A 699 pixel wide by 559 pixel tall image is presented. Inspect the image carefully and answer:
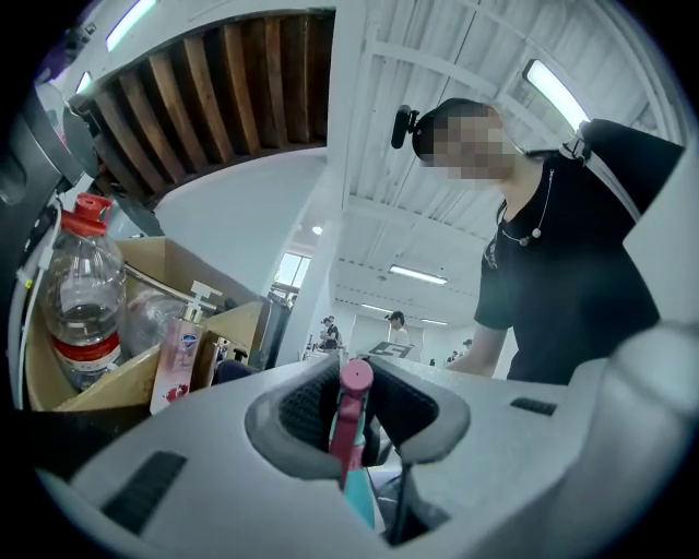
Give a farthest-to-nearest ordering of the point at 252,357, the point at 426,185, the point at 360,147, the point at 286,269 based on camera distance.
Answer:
the point at 286,269
the point at 426,185
the point at 360,147
the point at 252,357

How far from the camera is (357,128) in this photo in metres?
1.111

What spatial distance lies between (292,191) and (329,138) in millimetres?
599

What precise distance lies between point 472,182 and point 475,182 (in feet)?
0.127

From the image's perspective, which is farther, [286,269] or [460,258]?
[286,269]

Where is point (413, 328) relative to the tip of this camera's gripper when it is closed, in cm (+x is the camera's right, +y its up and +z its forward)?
(203.6, -161.1, 499.1)

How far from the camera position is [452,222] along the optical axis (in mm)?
1976

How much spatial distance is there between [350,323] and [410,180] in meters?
4.612

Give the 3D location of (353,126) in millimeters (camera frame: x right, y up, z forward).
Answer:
(19, 1270, 1093)

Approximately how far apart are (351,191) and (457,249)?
189.2cm

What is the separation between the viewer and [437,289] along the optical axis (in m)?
3.569

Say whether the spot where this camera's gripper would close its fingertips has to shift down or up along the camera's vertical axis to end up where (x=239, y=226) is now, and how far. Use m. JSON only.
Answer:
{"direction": "up", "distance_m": 0.439}

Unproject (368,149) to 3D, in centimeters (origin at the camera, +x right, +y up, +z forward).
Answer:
(17.7, 130.4, 141.8)

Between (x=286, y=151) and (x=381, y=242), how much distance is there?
198.3 cm

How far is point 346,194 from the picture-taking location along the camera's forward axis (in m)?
1.788

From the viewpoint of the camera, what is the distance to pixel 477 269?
2.673 m

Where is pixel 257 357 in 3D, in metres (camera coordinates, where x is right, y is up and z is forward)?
(-0.724, -0.620, 1.101)

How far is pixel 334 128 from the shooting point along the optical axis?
1116mm

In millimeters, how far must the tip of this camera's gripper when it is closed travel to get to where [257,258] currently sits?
1116

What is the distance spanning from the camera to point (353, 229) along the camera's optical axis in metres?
2.641

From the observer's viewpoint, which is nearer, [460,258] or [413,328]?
[460,258]

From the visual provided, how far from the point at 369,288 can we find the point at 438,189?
306.7cm

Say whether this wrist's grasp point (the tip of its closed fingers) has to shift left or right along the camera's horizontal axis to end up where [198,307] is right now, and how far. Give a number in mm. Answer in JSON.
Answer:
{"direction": "left", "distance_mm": 277}

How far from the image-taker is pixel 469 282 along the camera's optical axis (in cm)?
313.0

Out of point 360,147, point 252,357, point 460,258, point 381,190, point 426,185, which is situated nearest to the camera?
point 252,357

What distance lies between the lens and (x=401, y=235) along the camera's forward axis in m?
2.493

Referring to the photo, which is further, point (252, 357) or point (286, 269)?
point (286, 269)
